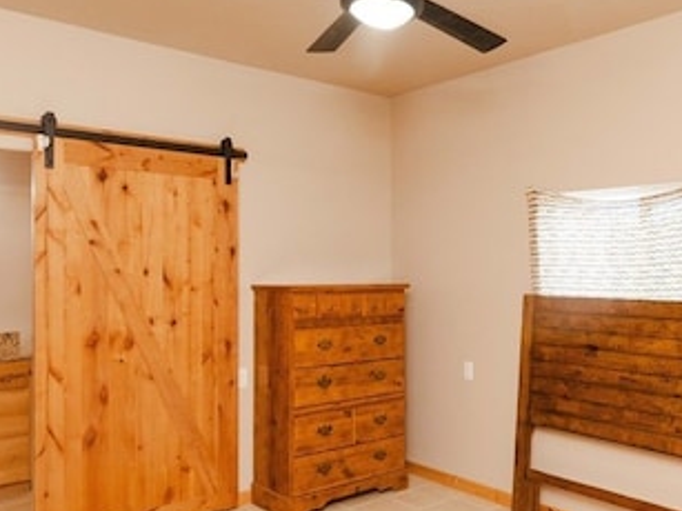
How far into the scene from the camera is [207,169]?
4350mm

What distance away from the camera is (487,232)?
4.36 m

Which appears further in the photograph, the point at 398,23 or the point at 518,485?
the point at 518,485

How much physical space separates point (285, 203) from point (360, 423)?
61.5 inches

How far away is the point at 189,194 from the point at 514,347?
221 centimetres

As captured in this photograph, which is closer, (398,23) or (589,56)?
(398,23)

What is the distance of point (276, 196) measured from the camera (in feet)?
15.3

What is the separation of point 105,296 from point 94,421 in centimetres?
69

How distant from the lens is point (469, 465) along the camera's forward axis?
174 inches

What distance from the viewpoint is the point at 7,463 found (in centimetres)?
474

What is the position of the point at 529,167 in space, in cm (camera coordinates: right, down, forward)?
(118, -54, 408)

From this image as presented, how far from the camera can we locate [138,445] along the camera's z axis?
4.03m

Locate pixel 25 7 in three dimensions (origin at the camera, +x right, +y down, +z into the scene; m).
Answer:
(-1.56, -1.24, 3.79)

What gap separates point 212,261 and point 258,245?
354 mm

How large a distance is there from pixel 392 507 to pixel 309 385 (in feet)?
3.16

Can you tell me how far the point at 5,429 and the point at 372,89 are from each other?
340cm

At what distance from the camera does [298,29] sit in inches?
152

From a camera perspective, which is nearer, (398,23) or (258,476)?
(398,23)

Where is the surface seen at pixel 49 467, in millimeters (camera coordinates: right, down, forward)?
(-1512, 1135, 3763)

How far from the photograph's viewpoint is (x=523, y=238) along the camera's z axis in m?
4.10

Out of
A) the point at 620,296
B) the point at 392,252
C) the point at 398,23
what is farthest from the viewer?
the point at 392,252

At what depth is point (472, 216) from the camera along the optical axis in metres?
4.48

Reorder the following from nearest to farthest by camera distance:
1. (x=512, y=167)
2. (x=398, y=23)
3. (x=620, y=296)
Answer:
(x=398, y=23), (x=620, y=296), (x=512, y=167)
